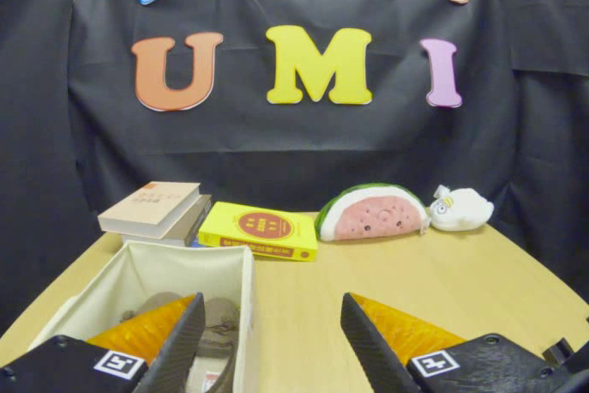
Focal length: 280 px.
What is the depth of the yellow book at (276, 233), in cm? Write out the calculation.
Real size ≈ 26.0 cm
Edge pixels: (204, 222), (317, 240)
Size in the image = sqrt((317 - 204)^2 + (240 - 222)^2) = 114 px
Distance from the camera = focal length * real size / size in the image = 280 * 26.0 / 114 = 63.9 cm
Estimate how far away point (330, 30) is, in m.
0.830
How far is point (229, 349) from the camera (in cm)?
30.6
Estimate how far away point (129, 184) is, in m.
0.936
